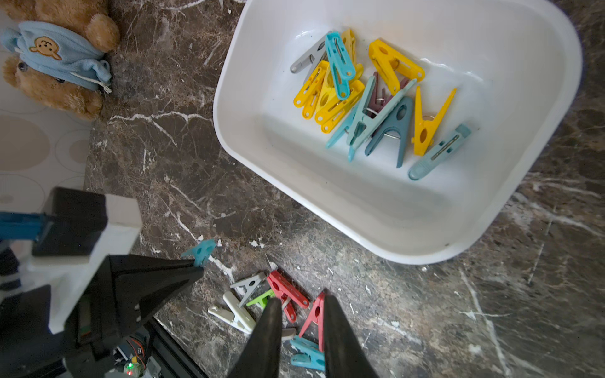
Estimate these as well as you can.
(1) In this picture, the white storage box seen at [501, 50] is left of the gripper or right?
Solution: Right
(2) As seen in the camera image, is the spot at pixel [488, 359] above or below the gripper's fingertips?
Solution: Below
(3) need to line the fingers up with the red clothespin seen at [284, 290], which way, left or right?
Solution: Left
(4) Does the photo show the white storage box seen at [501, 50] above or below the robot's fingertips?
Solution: Above
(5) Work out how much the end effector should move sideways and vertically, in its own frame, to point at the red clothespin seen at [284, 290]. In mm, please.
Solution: Left: 21 millimeters / down: 120 millimeters
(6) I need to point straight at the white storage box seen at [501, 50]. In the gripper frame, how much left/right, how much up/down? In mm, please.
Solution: Right: 131 millimeters / up: 101 millimeters
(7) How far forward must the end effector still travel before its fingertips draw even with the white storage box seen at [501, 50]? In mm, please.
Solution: Approx. 101 millimeters
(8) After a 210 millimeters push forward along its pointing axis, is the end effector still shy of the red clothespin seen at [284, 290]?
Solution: No
